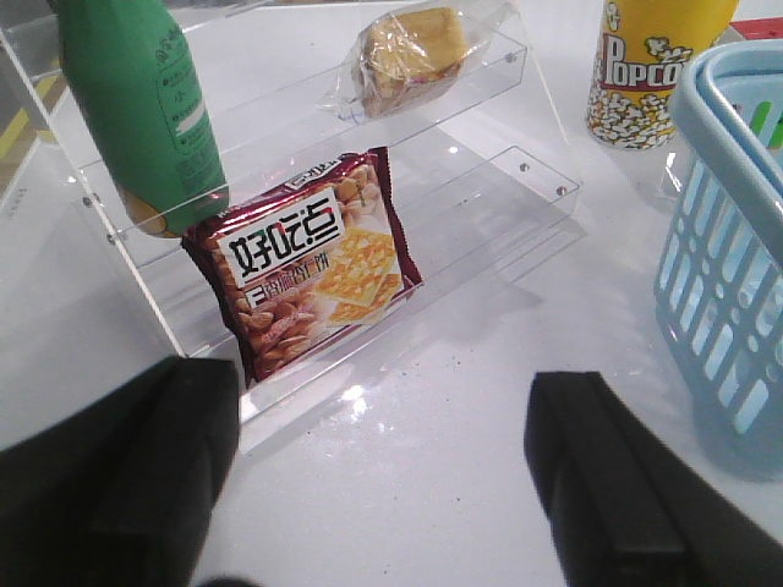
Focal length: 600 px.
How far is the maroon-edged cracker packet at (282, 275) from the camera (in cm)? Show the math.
Actual size ≈ 13.5 cm
Opposite edges: (220, 307), (398, 219)
Apparent size = √((398 − 220)² + (307 − 219)²) = 199 px
Depth = focal length × actual size ÷ apparent size = 600 × 13.5 ÷ 199 = 40.7 cm
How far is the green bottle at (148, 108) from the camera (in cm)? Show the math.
Actual size ≈ 6.2 cm
Opposite edges: (88, 126), (201, 93)
Apparent size = √((201 − 88)² + (126 − 93)²) = 118 px
Depth = focal length × actual size ÷ apparent size = 600 × 6.2 ÷ 118 = 31.5 cm
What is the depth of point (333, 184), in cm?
37.7
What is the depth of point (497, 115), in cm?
63.9
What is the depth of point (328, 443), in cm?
39.1
